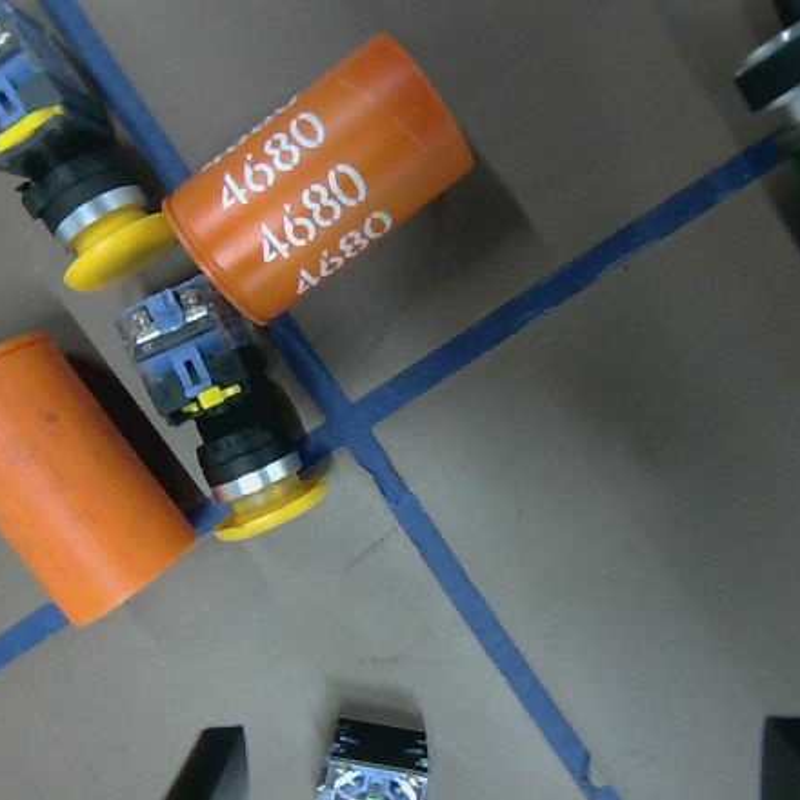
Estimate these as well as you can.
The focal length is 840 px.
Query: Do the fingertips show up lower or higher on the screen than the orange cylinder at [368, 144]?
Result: lower
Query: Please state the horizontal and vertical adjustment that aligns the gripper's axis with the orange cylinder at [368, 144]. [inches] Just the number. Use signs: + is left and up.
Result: 1.2, 5.1
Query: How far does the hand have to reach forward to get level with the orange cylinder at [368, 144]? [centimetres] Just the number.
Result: 8.4
